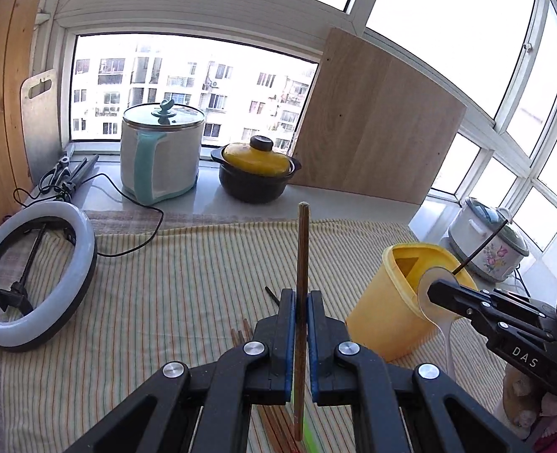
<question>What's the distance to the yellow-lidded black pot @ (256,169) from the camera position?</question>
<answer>Around 49.9 centimeters.</answer>
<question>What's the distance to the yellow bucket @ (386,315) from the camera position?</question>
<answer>Around 26.5 centimeters.</answer>
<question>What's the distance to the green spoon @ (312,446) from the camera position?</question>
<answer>Around 20.2 centimeters.</answer>
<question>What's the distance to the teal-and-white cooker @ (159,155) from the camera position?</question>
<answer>Around 38.8 centimeters.</answer>
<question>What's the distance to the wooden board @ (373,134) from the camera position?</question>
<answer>Around 64.0 centimeters.</answer>
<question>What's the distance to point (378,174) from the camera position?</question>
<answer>Around 72.6 centimeters.</answer>
